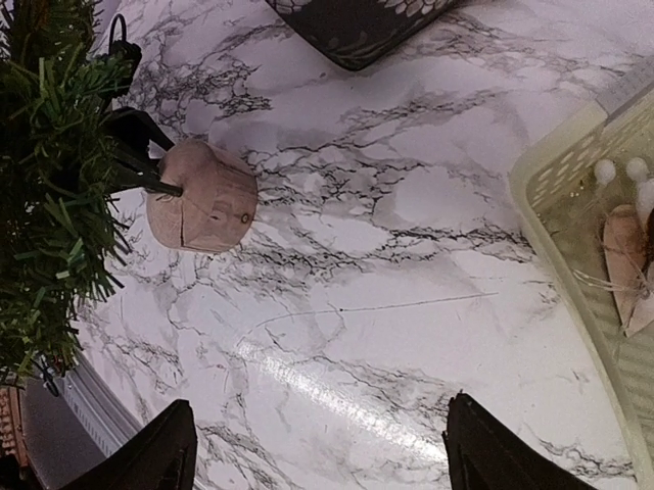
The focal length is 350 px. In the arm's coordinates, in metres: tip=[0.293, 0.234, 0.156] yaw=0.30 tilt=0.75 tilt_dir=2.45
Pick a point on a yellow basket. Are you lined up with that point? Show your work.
Yellow basket: pixel (607, 130)
Where the gripper would land if lowered vertically: (419, 348)
Gap right in the picture ≈ 0.119 m
Gap up in the picture ≈ 0.108 m
Picture right, in the arm's axes = (cos(yaw), sin(yaw)) = (cos(0.30), sin(0.30)) = (0.955, 0.296)
Picture up, in the arm's axes = (-sin(yaw), cos(yaw)) = (-0.296, 0.955)
Move = gap right * picture right + gap up * picture up = 0.119 * (0.955, 0.296) + 0.108 * (-0.296, 0.955) = (0.082, 0.138) m
Goal = tip + move = (0.293, 0.234) + (0.082, 0.138) = (0.375, 0.372) m
Distance to move = sqrt(0.082^2 + 0.138^2) = 0.161 m
Lined up (within 0.02 m)? 0.161 >= 0.02, so no
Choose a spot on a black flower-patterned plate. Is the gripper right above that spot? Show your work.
Black flower-patterned plate: pixel (353, 31)
Where the gripper would land if lowered vertically: (419, 348)
Gap right in the picture ≈ -0.030 m
Gap up in the picture ≈ 0.253 m
Picture right, in the arm's axes = (cos(yaw), sin(yaw)) = (cos(0.30), sin(0.30)) = (0.955, 0.296)
Picture up, in the arm's axes = (-sin(yaw), cos(yaw)) = (-0.296, 0.955)
Move = gap right * picture right + gap up * picture up = -0.030 * (0.955, 0.296) + 0.253 * (-0.296, 0.955) = (-0.104, 0.233) m
Goal = tip + move = (0.293, 0.234) + (-0.104, 0.233) = (0.189, 0.467) m
Distance to move = sqrt((-0.104)^2 + 0.233^2) = 0.255 m
Lined up (within 0.02 m)? 0.255 >= 0.02, so no
